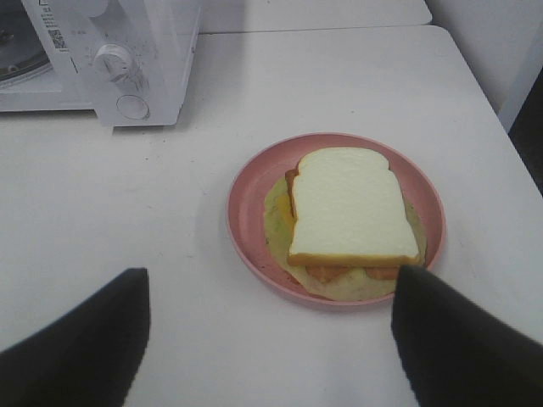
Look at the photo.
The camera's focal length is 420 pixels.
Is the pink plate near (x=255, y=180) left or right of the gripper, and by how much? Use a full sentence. The side offset from the fingertips to the pink plate works out to 10 millimeters to the left.
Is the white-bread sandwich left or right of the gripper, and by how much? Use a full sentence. The side offset from the fingertips to the white-bread sandwich works out to 76 millimeters to the right.
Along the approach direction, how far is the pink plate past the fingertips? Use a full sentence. Counting only the direction the gripper points, the pink plate is ahead of the jaw tips by 336 millimeters.
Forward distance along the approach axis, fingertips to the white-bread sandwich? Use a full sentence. Measured along the approach axis, the fingertips are short of the white-bread sandwich by 237 millimeters.
